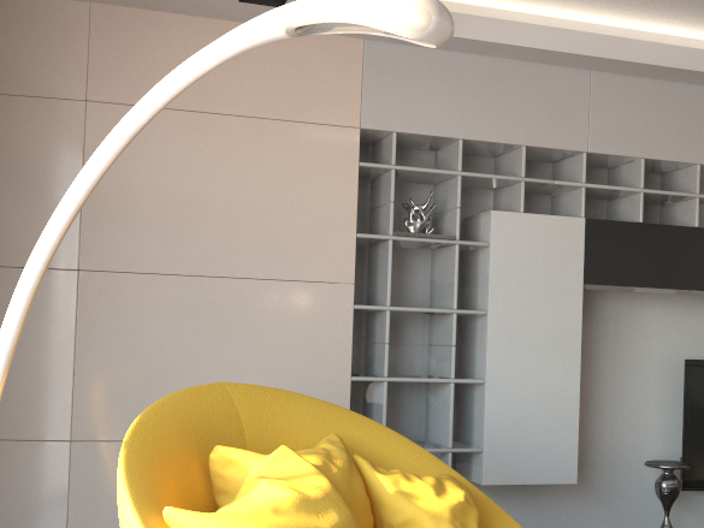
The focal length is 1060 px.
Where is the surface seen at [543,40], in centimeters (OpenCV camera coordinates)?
(87, -102, 480)

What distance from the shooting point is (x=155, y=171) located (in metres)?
4.55

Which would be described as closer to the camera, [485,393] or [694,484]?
[485,393]

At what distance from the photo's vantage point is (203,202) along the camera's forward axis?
460 cm

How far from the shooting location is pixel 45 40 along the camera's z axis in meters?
4.50

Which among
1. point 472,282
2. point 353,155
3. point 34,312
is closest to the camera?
point 34,312

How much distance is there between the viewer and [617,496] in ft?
17.8

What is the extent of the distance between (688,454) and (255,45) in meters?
4.08

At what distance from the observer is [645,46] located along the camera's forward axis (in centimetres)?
493

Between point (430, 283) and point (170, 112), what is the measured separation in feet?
4.89

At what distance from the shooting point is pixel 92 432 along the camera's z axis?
4.43m

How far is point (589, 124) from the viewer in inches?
200

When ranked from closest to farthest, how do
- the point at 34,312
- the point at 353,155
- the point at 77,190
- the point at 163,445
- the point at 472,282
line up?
1. the point at 77,190
2. the point at 163,445
3. the point at 34,312
4. the point at 353,155
5. the point at 472,282

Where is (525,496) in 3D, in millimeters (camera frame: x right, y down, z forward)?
(880, 1182, 5286)

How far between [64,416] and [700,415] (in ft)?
10.4

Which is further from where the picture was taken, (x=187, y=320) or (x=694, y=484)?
(x=694, y=484)

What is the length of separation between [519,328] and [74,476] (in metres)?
2.06

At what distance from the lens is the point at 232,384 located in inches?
131

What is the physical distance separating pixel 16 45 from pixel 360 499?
2.51 metres

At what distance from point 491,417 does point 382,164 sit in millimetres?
1272

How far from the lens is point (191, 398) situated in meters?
3.12

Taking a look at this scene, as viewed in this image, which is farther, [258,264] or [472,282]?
[472,282]

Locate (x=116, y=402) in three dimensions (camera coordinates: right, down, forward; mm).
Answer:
(-964, 572, 4455)
